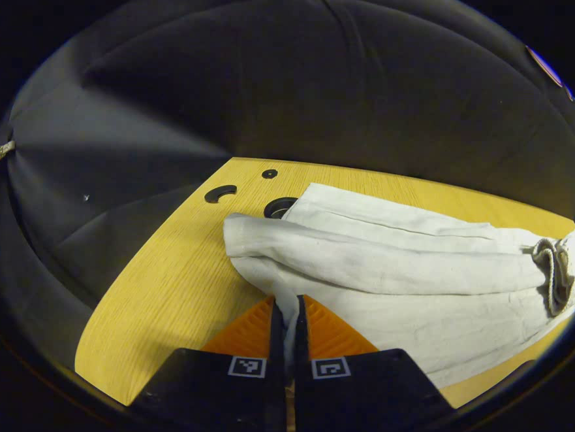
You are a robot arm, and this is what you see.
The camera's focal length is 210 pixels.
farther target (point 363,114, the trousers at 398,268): point 363,114
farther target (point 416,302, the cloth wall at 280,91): cloth wall at 280,91
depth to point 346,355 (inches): 2.5
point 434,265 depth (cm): 13.2
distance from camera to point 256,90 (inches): 8.0
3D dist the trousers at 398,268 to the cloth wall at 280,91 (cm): 23.7
